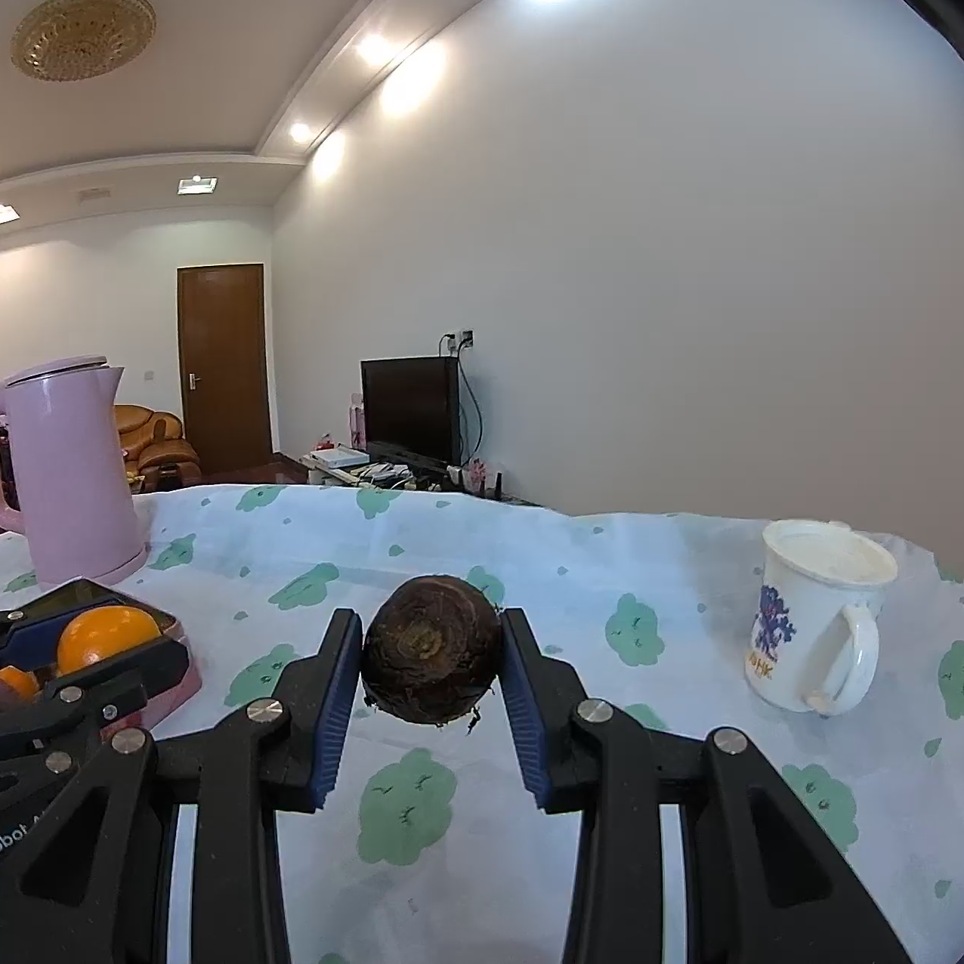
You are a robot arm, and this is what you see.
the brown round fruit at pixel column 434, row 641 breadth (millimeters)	33
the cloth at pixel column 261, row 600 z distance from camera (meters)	0.368
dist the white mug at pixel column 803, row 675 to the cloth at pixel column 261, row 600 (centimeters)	39.9
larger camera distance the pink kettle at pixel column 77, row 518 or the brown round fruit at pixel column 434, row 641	pink kettle
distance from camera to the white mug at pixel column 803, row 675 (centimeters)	18.7
